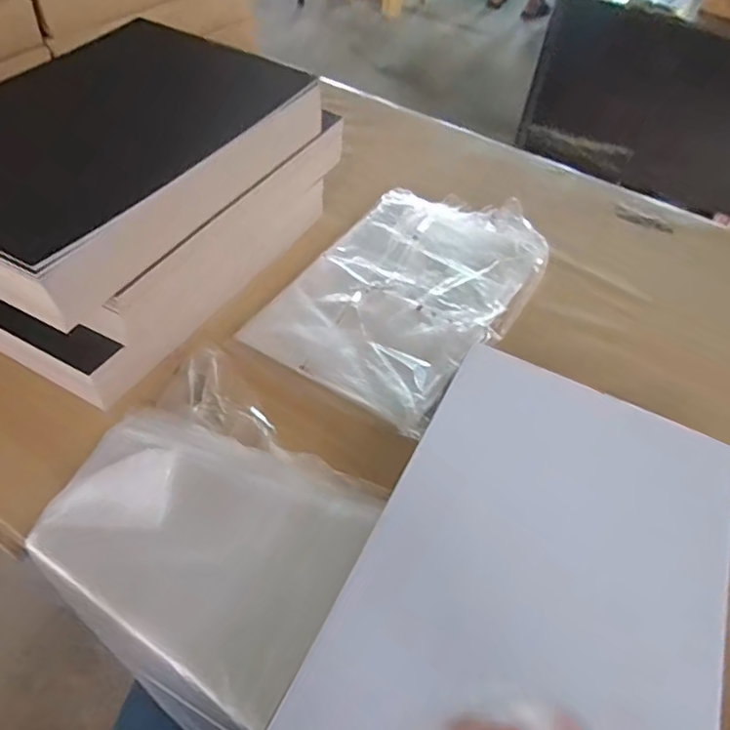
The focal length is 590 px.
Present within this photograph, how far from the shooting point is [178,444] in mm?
543

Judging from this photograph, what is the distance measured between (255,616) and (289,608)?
0.027 meters

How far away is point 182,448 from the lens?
1.771 feet

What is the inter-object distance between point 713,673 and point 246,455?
39.7 cm

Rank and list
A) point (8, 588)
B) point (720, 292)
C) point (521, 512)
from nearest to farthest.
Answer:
point (521, 512) → point (720, 292) → point (8, 588)

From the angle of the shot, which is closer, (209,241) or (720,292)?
(209,241)

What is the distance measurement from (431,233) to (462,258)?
62 mm

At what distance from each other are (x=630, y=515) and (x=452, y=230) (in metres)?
0.439

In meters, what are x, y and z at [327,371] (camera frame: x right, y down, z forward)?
(-0.039, 0.007, 0.618)

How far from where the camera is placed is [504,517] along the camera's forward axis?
498 millimetres

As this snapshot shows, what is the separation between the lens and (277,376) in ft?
2.001

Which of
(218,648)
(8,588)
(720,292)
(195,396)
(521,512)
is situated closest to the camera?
(218,648)

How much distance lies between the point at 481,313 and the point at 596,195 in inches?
14.52

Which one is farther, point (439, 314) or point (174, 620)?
point (439, 314)

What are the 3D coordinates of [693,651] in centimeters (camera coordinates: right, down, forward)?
(23.0, 20.1, 41.4)

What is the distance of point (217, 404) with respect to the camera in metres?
0.588

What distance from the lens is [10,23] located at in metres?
0.779

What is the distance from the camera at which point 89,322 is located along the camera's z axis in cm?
49.8

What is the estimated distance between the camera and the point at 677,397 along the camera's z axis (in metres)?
0.716

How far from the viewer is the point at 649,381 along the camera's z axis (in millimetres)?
730

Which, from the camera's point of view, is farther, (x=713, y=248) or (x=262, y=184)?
(x=713, y=248)

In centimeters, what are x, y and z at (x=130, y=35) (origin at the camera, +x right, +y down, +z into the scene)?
(-27.0, -37.9, 68.1)

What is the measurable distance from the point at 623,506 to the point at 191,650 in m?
0.358
